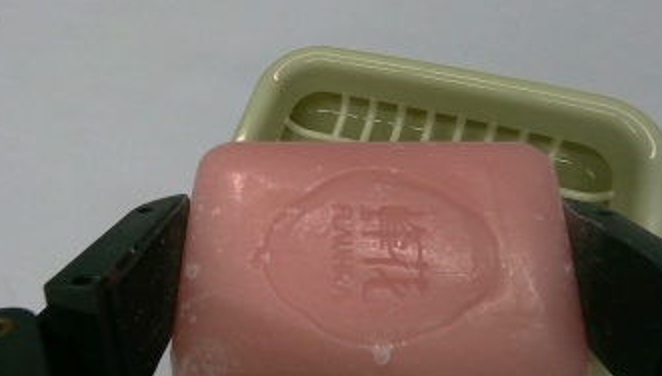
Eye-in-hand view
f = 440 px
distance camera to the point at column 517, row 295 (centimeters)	7.8
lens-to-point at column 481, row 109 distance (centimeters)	13.6
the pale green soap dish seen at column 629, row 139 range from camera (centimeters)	12.1
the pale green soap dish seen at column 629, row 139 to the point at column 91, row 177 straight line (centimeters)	18.9
